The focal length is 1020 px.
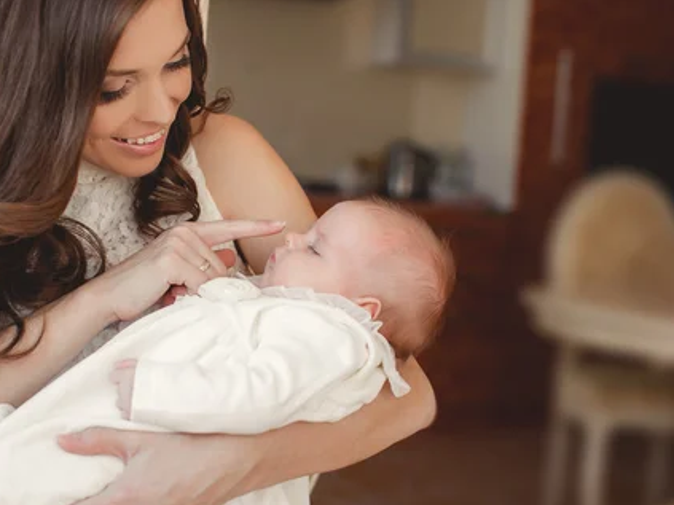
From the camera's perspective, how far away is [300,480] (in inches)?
40.6

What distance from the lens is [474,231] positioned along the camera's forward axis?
11.2 feet

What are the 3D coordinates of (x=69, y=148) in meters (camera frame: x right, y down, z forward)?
(-0.24, -0.09, 0.91)

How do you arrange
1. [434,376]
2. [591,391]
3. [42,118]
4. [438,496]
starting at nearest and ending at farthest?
[42,118] → [591,391] → [438,496] → [434,376]

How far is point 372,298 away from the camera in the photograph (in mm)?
959

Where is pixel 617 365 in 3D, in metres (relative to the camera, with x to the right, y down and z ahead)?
(0.68, 0.27, 2.47)

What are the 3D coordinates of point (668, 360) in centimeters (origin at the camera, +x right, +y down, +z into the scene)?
(64, 21, 198)

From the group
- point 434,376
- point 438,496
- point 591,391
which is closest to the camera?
point 591,391

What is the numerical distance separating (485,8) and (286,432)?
3065mm

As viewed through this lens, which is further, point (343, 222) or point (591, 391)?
point (591, 391)

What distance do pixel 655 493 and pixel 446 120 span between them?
167cm

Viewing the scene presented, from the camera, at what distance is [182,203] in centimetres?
112

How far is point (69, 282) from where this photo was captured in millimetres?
1018

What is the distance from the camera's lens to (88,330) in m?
0.92

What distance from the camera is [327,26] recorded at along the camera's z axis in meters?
3.79

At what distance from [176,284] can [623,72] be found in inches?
120

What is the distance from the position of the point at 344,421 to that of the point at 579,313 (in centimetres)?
135

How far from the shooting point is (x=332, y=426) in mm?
952

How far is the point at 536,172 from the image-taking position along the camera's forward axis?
11.7 feet

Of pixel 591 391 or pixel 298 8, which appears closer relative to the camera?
pixel 591 391

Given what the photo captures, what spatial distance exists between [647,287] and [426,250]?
1.80 meters

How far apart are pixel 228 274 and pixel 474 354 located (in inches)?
101

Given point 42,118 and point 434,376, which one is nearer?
point 42,118
